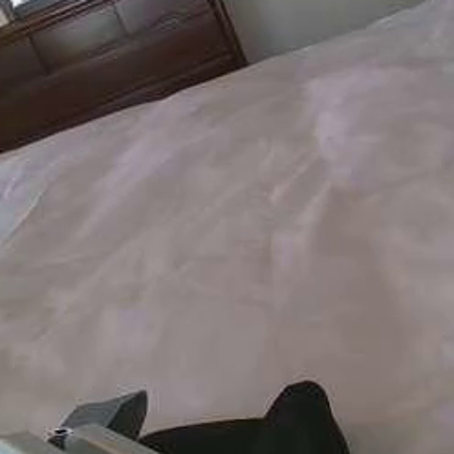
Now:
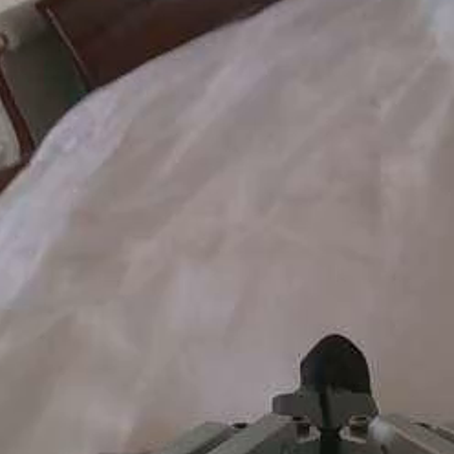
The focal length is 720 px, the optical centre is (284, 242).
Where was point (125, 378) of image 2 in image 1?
[65, 393]
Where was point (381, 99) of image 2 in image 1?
[274, 186]
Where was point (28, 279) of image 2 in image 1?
out of view
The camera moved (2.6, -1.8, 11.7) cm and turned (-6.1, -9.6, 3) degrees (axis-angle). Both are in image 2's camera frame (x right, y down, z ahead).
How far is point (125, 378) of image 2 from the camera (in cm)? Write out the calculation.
In image 1: (65, 393)
Lens distortion: small
With the camera's turn undone = (65, 393) rotated by (6.1, 9.6, -3) degrees = (200, 318)
Parallax in x = 200 − 125 = 75 px
Pixels from centre = 200 − 284 = -84 px
Depth = (focal length × move right − pixels from centre × move ahead) / parallax = (720 × 2.6 − (-84) × 11.7) / 75 = (1872 − (-982.8)) / 75 = 2854.8 / 75 = 38.1 cm
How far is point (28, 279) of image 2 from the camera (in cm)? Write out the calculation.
In image 1: out of view, so can't triangulate
Estimated depth ≈ 59.0 cm
